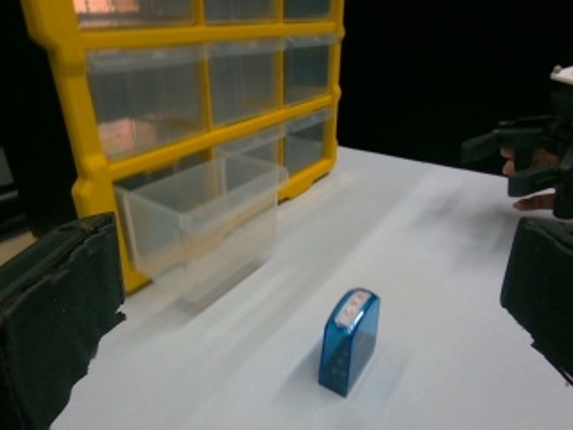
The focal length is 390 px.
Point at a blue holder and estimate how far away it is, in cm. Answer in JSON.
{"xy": [350, 330], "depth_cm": 23.6}
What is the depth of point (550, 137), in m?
0.41
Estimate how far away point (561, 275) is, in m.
0.07
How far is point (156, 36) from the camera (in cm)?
30.3
